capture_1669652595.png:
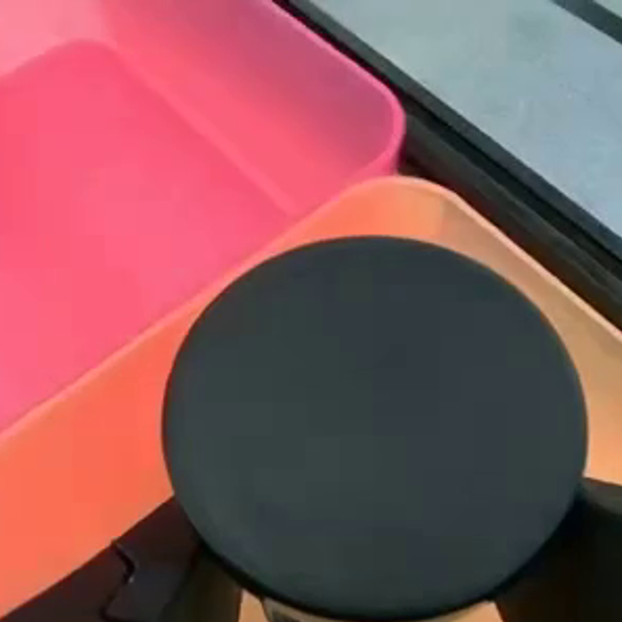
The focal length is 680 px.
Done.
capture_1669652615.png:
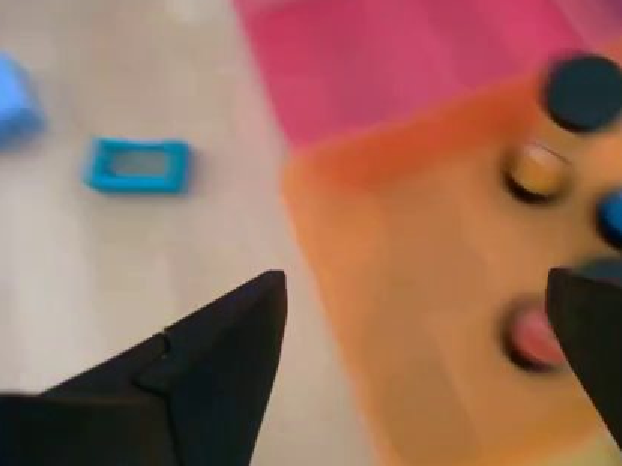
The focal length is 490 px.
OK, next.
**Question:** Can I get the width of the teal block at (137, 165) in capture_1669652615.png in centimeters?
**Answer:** 4 cm.

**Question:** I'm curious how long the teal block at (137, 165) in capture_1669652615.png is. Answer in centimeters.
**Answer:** 7 cm.

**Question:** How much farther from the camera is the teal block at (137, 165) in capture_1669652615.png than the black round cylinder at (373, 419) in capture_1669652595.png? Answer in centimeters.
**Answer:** 26 cm.

